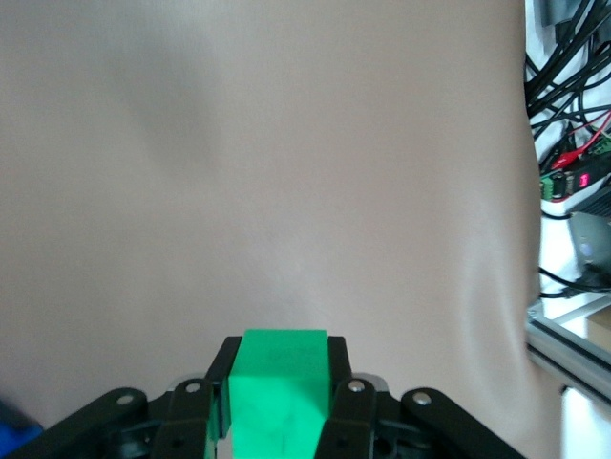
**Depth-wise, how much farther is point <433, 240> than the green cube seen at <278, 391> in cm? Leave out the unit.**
26.4

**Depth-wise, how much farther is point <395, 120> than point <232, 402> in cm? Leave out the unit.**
22.0

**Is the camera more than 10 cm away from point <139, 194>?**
yes

